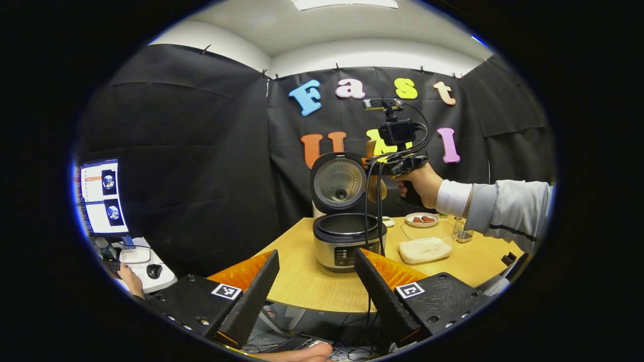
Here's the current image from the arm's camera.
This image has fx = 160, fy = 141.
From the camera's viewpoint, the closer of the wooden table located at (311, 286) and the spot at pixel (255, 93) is the wooden table located at (311, 286).
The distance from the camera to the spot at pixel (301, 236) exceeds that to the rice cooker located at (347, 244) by 333mm.
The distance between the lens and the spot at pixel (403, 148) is 284mm.
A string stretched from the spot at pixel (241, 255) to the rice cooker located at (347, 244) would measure 804mm.
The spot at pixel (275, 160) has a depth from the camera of 1093mm.
